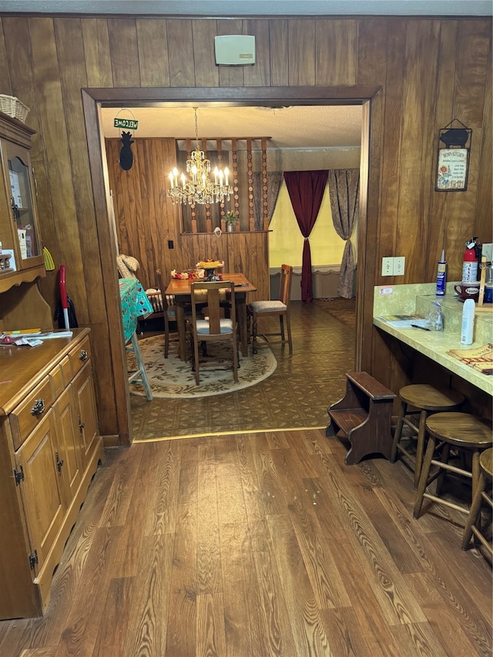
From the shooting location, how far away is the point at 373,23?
239 cm

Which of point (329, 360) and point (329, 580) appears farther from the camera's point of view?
point (329, 360)

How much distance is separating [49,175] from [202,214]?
4305mm

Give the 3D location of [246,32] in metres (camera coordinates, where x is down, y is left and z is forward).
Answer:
(-1.61, 0.00, 2.33)

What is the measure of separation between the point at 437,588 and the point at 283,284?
370cm

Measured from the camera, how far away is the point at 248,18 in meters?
2.31

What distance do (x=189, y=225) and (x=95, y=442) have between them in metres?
4.62

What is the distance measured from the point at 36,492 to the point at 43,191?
1.65 m

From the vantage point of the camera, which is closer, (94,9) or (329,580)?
(329,580)

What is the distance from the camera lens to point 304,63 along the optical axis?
7.90 ft

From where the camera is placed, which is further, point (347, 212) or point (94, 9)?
point (347, 212)

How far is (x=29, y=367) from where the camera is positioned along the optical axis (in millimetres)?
1790

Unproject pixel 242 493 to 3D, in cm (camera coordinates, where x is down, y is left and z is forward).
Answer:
(88, 2, 229)

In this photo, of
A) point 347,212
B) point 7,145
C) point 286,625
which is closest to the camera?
point 286,625

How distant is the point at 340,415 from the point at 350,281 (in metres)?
4.94

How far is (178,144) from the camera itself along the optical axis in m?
6.29

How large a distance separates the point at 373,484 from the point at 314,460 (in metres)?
0.37

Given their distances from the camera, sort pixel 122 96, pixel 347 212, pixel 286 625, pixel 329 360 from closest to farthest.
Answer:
1. pixel 286 625
2. pixel 122 96
3. pixel 329 360
4. pixel 347 212

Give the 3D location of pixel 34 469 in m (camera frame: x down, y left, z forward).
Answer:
(0.53, 0.80, 1.61)

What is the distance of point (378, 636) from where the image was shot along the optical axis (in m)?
1.48

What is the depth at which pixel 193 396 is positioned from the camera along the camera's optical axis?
3594 millimetres

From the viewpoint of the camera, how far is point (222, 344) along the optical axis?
505cm

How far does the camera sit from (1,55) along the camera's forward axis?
7.40ft
